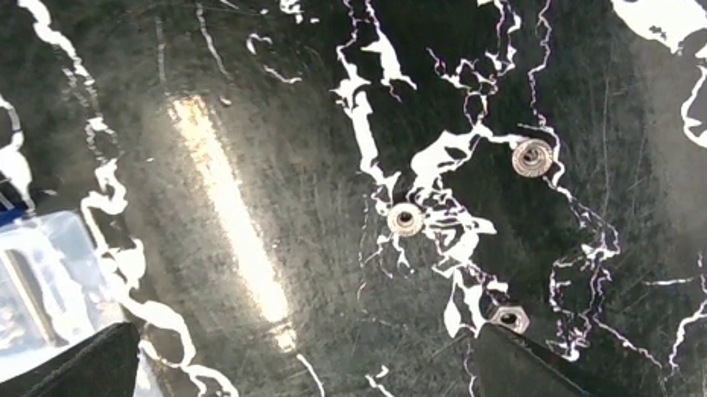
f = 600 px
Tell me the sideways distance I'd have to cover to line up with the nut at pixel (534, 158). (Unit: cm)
Approximately 8.0 centimetres to the right.
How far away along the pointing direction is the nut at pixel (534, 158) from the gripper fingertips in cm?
Looks like 8.0 centimetres.
